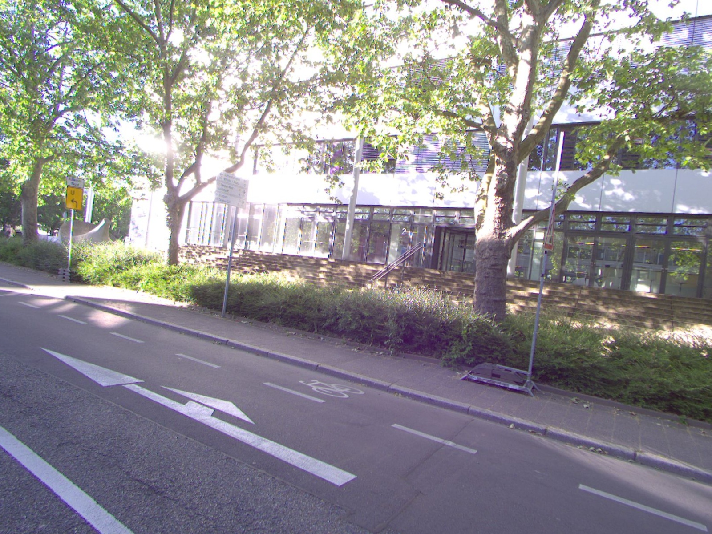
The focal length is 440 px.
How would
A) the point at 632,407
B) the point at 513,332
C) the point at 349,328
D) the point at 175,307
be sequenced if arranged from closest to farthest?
the point at 632,407 → the point at 513,332 → the point at 349,328 → the point at 175,307

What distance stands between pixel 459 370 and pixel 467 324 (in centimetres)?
85

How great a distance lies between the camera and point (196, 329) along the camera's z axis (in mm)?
9374

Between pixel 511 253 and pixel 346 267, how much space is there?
11.3 metres

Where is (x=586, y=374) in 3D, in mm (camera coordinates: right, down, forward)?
(3801, 1701, 7196)

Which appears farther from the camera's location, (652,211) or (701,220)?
(701,220)

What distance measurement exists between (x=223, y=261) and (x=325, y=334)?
1421 cm

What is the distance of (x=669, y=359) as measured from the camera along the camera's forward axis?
7271 mm

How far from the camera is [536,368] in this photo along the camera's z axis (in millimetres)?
7523

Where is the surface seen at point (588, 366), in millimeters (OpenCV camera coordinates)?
(3824, 1576, 7198)

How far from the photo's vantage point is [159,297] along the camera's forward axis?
42.9 feet

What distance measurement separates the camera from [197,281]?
12.6m

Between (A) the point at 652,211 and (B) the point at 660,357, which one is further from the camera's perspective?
(A) the point at 652,211

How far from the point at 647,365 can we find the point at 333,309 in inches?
235

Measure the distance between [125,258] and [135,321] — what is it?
5956 mm

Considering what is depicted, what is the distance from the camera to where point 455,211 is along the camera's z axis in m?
26.8

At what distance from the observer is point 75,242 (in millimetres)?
17676

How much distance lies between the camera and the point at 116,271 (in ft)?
47.6

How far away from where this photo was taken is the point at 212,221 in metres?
31.8

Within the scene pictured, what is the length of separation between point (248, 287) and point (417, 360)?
5.50 meters

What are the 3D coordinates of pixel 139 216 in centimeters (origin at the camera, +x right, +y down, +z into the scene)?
(-1772, -397, 3612)

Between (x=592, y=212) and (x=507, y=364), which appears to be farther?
(x=592, y=212)

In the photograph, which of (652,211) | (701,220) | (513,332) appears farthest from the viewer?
(701,220)
